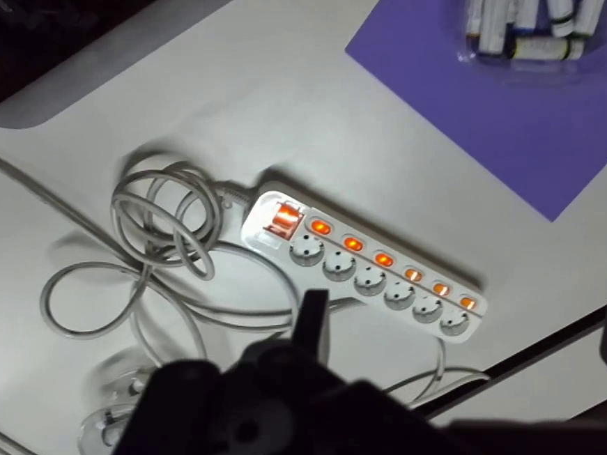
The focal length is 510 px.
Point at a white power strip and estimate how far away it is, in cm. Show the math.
Position in the image: (334, 256)
Edge pixels: (348, 296), (381, 235)
Apparent size = sqrt((381 - 348)**2 + (296 - 235)**2) = 69 px
Real size ~ 8.5 cm
Depth = focal length * real size / apparent size = 510 * 8.5 / 69 = 62.8 cm
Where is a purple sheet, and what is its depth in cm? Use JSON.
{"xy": [542, 133], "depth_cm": 59.0}
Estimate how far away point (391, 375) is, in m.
0.712
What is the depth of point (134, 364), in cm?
63.8
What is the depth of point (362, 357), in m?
0.689
